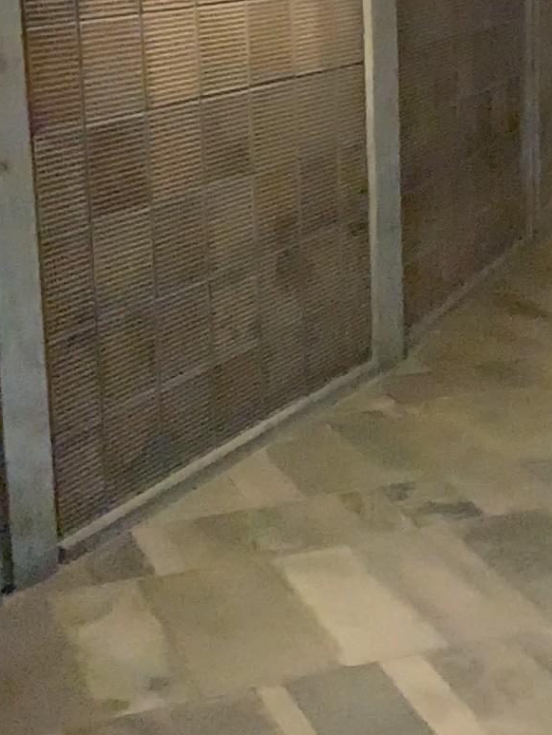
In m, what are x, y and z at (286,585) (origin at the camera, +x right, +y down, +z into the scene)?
(0.03, 0.50, 3.62)

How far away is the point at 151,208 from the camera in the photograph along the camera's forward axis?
13.0 ft

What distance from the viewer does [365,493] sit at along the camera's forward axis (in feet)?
13.5

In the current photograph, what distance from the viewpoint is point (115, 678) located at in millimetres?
3221

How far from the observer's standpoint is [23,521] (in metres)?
3.69

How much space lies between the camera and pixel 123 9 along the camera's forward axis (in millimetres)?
3743

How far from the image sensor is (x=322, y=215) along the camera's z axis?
188 inches

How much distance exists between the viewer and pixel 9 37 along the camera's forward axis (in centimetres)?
341

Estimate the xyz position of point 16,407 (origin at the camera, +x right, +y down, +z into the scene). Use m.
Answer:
(-0.61, 0.09, 3.62)

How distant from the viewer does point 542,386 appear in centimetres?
491

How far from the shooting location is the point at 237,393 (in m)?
4.46

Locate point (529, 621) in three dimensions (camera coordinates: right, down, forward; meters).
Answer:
(0.56, 0.55, 3.40)
